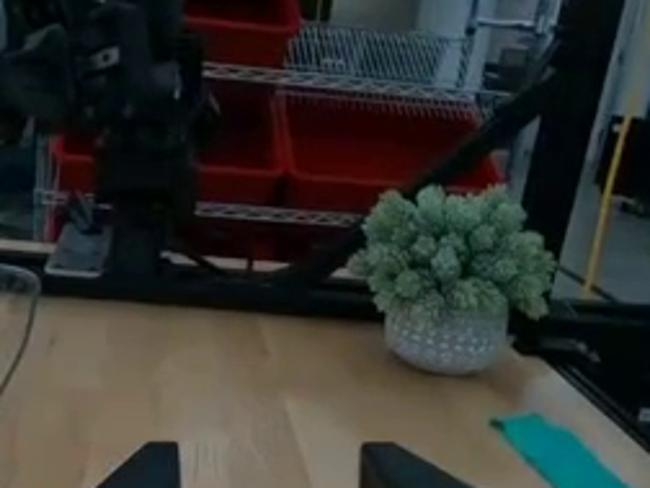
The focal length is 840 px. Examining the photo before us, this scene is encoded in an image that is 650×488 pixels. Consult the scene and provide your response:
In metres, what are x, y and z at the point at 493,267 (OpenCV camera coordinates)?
(0.119, 0.018, 0.632)

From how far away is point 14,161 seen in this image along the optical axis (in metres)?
2.957

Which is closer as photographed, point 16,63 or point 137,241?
point 16,63

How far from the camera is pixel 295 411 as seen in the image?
56.6 centimetres

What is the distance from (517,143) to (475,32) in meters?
1.766

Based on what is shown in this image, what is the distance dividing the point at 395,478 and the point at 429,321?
1.818 ft

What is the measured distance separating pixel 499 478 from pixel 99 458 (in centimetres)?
24.3

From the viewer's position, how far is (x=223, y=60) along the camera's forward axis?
199.4cm

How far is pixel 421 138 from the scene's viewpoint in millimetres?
2294

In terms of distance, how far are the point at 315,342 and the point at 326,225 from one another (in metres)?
1.419

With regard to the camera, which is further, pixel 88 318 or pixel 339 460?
pixel 88 318

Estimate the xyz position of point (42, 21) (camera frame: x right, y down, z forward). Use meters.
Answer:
(-0.211, -0.165, 0.616)

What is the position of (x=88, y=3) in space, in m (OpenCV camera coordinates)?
(-0.166, -0.167, 0.583)

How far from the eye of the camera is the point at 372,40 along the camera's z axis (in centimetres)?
232.5

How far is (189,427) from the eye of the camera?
0.519 metres

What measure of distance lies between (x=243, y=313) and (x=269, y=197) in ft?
4.359

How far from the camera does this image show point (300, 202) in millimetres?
2084

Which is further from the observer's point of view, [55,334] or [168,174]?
[168,174]

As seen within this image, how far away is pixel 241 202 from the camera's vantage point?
2.064m

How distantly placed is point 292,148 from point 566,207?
1.439 metres

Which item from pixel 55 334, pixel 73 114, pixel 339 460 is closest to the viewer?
pixel 339 460

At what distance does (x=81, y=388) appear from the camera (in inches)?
21.63

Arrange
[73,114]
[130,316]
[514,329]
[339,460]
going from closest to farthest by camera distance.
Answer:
[339,460] < [73,114] < [130,316] < [514,329]
